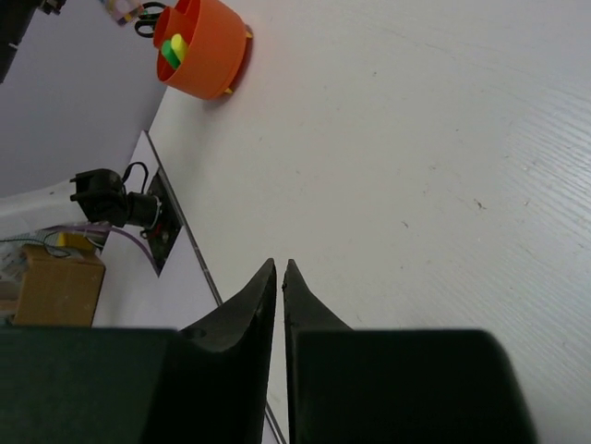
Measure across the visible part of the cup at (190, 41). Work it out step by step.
Actual size ≈ 14.6 cm
Endpoints: (155, 28), (243, 62)
Apparent size = √((243 − 155)² + (62 − 28)²) = 94 px
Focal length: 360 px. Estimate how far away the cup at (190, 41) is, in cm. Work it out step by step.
Depth = focal length × actual size ÷ apparent size = 360 × 14.6 ÷ 94 = 55.9 cm
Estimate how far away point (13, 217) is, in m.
0.570
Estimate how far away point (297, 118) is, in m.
0.447
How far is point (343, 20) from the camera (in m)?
0.416
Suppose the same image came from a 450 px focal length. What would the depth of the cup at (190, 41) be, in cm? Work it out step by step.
Depth = focal length × actual size ÷ apparent size = 450 × 14.6 ÷ 94 = 69.9 cm
